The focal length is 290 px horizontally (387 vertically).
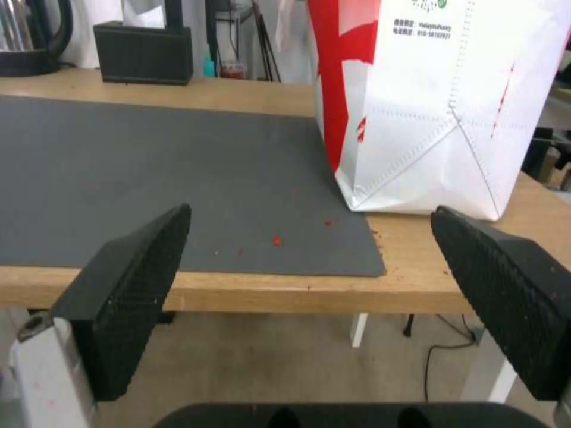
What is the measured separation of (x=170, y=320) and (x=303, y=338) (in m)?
0.566

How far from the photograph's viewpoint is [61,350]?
2.38 inches

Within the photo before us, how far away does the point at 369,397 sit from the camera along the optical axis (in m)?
1.098

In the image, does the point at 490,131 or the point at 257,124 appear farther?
the point at 257,124

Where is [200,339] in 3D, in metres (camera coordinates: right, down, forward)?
(-0.346, 0.378, 1.151)

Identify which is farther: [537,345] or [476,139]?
[476,139]

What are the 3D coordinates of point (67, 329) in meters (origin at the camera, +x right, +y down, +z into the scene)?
(-0.048, 0.019, 0.063)

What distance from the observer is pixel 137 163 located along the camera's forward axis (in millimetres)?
408

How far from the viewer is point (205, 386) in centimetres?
101.6

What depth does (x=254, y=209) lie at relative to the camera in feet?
1.119

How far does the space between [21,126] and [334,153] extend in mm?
499

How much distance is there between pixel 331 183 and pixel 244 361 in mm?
880

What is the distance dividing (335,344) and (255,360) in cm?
36.0

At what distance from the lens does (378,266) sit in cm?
27.9

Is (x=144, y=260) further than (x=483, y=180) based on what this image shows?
No

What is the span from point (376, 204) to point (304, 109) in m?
0.386

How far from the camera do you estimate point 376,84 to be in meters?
0.295

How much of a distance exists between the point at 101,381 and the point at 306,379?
3.731ft

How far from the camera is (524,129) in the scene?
0.997ft

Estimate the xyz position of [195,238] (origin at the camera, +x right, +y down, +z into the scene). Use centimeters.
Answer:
(-9.3, 1.8, 29.5)

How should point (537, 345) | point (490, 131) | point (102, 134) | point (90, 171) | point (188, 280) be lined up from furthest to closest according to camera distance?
point (102, 134), point (90, 171), point (490, 131), point (188, 280), point (537, 345)

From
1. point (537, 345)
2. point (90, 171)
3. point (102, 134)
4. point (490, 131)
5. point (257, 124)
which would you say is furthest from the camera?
point (257, 124)

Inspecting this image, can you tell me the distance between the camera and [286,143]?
50.2 cm
